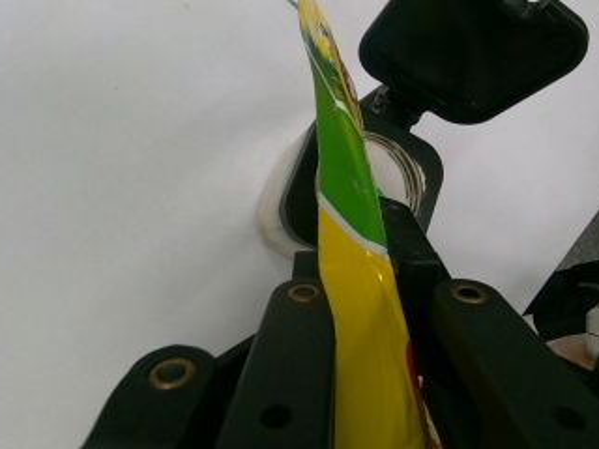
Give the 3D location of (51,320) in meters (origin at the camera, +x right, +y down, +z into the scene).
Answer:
(-0.134, 0.052, 0.226)

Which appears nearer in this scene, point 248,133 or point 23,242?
point 23,242

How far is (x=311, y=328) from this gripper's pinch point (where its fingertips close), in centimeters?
4.6

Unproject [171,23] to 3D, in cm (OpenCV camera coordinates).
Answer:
(-7.9, -12.5, 25.5)

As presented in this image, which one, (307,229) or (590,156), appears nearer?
(307,229)

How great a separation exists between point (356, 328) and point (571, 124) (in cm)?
36.6

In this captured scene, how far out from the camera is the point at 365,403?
7.2 centimetres

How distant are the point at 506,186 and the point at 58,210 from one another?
0.31 m

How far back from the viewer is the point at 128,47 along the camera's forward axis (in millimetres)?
247

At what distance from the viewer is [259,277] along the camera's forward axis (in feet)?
0.85

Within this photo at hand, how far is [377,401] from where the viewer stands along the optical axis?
72 millimetres

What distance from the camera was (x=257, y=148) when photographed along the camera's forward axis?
265mm

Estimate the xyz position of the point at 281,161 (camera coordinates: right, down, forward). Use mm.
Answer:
(-11, -41, 268)

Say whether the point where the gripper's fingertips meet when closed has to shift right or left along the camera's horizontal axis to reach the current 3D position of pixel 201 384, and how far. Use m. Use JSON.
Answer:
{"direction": "left", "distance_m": 0.030}

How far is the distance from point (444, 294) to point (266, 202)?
0.19 m

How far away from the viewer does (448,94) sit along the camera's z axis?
185 millimetres

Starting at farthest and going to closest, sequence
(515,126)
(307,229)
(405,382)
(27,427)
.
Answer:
(515,126) → (27,427) → (307,229) → (405,382)

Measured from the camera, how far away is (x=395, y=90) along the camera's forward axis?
19.4 centimetres

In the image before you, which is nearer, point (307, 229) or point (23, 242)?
point (307, 229)

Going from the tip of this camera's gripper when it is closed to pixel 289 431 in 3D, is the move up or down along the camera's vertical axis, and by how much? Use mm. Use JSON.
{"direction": "down", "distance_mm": 23}

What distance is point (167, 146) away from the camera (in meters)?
0.25

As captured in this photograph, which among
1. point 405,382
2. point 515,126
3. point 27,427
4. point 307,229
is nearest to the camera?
point 405,382

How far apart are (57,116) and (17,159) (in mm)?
31

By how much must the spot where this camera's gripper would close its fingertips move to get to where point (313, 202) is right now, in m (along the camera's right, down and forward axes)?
(-0.009, -0.012, 0.074)

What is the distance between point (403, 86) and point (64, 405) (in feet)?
0.80

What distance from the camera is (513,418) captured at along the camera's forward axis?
0.160ft

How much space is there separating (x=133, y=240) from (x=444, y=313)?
208mm
